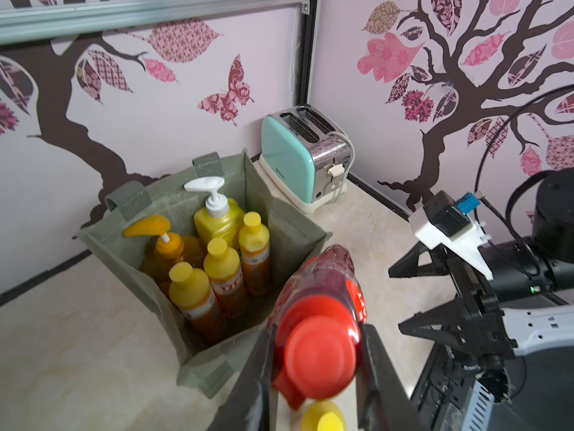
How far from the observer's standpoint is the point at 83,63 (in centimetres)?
45.8

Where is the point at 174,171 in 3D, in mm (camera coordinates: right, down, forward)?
(-310, -116, 708)

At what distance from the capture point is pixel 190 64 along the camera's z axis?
58.1cm

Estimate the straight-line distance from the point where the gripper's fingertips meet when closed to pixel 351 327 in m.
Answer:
0.023

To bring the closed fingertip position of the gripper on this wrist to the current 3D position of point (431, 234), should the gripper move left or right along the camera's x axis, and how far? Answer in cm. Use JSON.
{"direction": "right", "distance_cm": 13.6}

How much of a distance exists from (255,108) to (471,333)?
774 mm

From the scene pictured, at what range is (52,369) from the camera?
18.87 inches

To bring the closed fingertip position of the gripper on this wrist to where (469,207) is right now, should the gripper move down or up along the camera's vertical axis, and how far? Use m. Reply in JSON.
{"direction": "up", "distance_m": 0.054}

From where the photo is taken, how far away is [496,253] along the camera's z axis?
0.797ft

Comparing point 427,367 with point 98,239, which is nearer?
point 98,239

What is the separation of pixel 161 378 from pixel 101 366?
110 mm

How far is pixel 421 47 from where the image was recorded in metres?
0.536

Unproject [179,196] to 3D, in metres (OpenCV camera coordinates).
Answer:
(-0.164, -0.029, 0.392)

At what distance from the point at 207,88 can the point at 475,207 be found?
0.654 meters

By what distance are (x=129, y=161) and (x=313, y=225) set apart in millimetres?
499

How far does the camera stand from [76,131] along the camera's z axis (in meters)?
0.509

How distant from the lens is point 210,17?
55.2cm

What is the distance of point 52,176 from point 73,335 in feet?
0.953

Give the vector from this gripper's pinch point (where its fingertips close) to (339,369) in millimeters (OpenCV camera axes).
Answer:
(5, -4, -24)

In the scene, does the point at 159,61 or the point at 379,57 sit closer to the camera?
the point at 159,61

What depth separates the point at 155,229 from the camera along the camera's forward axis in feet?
1.138

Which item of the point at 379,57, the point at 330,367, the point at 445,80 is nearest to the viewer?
the point at 330,367

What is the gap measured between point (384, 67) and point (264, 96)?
38.2 centimetres

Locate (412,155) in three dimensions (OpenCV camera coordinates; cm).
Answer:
(38.4, -17.1, 68.7)

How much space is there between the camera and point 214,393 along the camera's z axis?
1.516 feet

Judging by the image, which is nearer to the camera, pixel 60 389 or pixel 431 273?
pixel 431 273

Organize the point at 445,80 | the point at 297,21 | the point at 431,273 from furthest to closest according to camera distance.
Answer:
the point at 297,21 > the point at 445,80 > the point at 431,273
